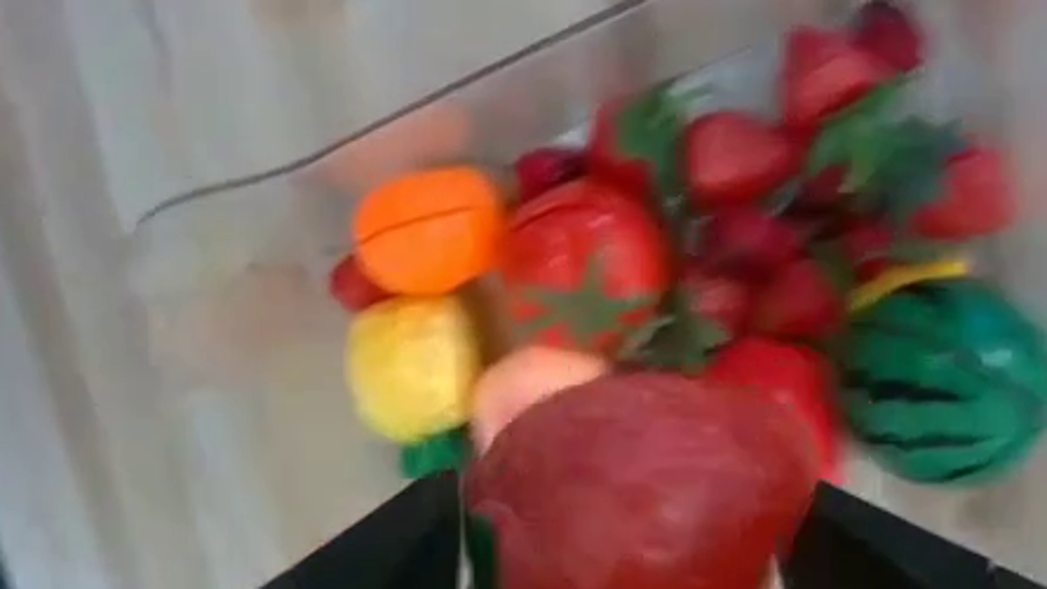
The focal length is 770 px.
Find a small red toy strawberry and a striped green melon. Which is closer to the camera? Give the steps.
Small red toy strawberry: pixel (883, 24), depth ≈ 23.1 cm
Striped green melon: pixel (947, 360), depth ≈ 20.7 cm
Compare the depths: 20.7 < 23.1
Answer: striped green melon
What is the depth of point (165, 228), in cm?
33.5
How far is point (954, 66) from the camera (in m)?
0.240
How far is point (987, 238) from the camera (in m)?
0.249
